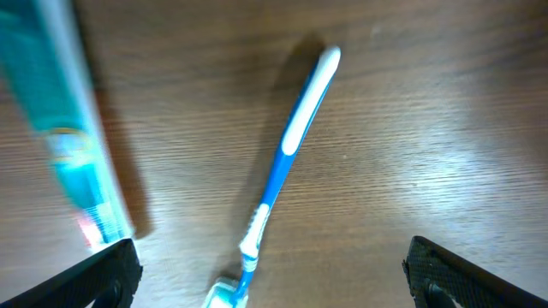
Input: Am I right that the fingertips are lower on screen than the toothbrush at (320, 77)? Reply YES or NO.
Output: YES
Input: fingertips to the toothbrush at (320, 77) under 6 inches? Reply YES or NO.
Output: YES
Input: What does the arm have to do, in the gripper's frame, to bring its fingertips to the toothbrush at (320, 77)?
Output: right: 0.8 inches, up: 2.0 inches and forward: 1.8 inches
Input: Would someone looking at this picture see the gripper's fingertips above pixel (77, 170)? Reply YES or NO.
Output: NO
